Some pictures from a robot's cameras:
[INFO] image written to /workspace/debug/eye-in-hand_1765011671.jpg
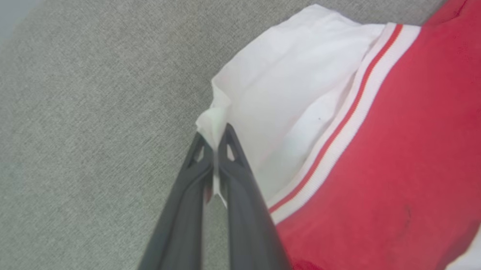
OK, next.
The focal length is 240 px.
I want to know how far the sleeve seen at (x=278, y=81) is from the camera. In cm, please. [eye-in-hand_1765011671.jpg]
15.4 cm

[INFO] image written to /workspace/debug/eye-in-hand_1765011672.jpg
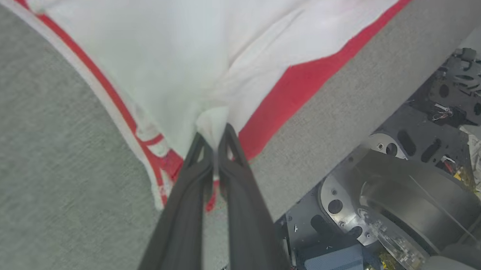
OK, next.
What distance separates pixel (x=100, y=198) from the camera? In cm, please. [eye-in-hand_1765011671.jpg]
15.7 cm

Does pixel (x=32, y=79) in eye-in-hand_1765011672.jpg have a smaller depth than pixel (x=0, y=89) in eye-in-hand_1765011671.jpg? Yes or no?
yes

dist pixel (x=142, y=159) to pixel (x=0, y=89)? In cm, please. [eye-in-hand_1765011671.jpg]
12.7 cm

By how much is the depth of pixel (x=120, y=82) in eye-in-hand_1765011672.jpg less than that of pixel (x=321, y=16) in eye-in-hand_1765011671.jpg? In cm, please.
3.8 cm

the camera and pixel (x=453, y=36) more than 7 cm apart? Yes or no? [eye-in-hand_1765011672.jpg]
yes

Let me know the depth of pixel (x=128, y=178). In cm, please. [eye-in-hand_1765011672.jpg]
12.7 cm

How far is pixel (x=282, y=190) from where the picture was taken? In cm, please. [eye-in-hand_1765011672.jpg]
16.4 cm

